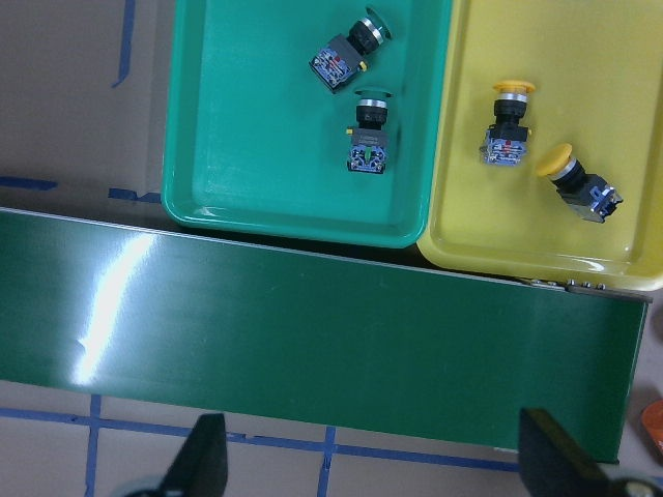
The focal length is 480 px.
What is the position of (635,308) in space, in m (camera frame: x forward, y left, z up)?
(0.421, -0.265, -0.052)

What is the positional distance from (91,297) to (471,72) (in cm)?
40.9

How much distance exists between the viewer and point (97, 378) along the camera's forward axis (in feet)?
1.390

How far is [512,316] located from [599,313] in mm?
77

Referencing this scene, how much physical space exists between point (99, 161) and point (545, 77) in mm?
445

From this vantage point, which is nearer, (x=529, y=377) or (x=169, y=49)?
(x=529, y=377)

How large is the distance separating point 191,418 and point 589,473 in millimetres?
459

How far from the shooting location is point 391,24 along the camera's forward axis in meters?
0.464

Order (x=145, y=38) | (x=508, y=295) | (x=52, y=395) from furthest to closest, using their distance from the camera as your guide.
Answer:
1. (x=52, y=395)
2. (x=145, y=38)
3. (x=508, y=295)

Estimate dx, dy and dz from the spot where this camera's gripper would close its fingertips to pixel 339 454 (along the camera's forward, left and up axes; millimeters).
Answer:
(344, 6, -158)

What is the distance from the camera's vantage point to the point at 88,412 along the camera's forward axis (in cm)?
49.8

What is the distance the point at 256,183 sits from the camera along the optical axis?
1.561 ft

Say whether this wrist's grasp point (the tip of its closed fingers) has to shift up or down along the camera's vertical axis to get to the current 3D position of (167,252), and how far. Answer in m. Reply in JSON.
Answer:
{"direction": "up", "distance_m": 0.055}

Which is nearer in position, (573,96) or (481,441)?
(481,441)

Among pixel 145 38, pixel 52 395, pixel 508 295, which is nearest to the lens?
pixel 508 295

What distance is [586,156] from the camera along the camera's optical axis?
1.573ft

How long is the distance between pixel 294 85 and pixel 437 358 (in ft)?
0.951

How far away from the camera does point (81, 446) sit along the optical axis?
19.76 inches

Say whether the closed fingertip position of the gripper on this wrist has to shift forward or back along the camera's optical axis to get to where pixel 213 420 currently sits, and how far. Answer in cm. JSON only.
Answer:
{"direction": "back", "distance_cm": 2.2}

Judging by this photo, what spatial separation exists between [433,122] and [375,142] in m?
0.058

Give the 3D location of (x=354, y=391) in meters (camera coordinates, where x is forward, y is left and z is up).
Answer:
(0.424, -0.019, -0.126)

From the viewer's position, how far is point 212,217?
18.09 inches

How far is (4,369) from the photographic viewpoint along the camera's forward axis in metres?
0.420

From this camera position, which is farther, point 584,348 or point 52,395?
point 52,395

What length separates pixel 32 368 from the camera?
1.385 feet

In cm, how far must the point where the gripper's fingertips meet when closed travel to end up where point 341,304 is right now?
25.9

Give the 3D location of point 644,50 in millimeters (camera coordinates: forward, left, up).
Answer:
(467, -304, 194)
